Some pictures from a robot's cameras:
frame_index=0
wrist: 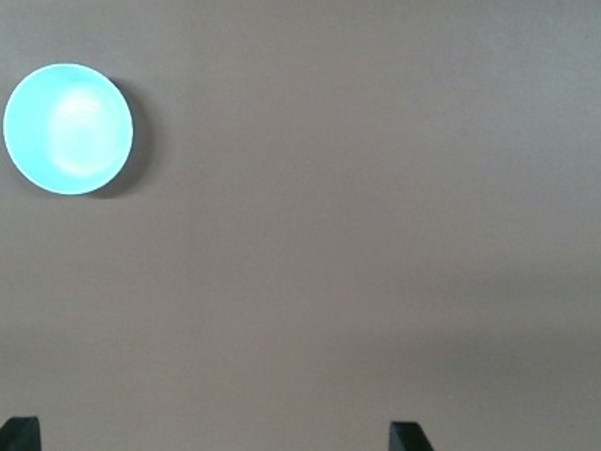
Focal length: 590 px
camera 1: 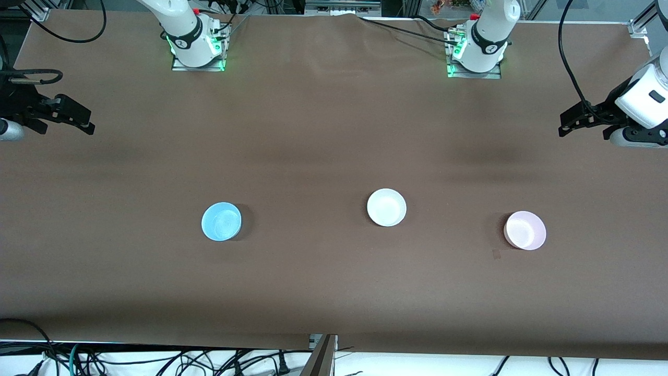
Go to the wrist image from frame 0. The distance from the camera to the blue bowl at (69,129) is 56.5 centimeters.
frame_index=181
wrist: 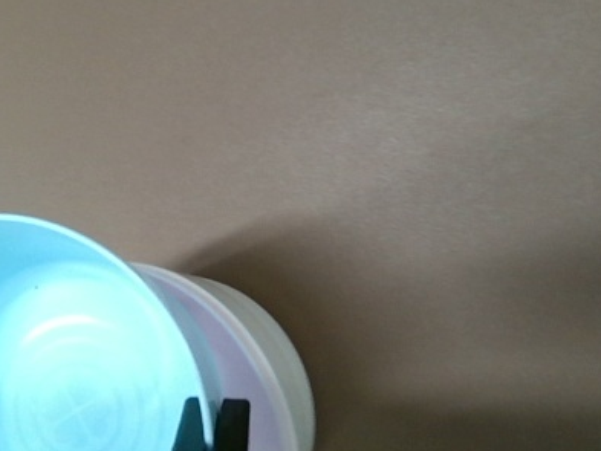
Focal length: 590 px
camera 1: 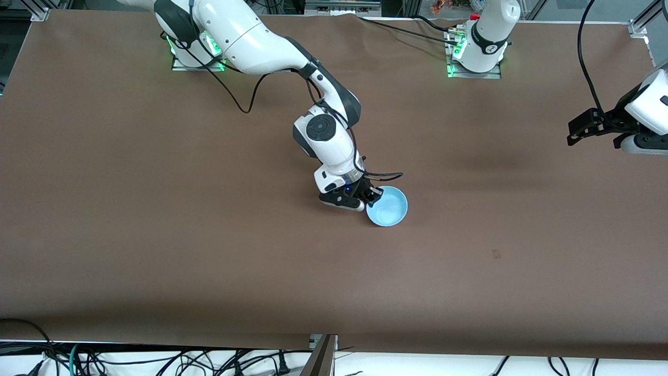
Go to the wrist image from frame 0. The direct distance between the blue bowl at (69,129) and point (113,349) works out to 22.9 centimeters.
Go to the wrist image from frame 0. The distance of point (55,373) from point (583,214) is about 56.5 centimeters.
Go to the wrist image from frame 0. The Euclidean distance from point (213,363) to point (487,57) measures 41.1 centimeters.
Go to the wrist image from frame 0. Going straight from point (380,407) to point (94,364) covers 30.2 centimeters.
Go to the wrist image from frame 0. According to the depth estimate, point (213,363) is 61.1 centimeters from the camera.
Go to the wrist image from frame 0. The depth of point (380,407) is 62.7 centimeters.
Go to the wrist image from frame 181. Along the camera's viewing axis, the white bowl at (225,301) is 18.8 centimeters out.
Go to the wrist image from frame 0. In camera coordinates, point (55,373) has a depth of 60.3 centimeters.
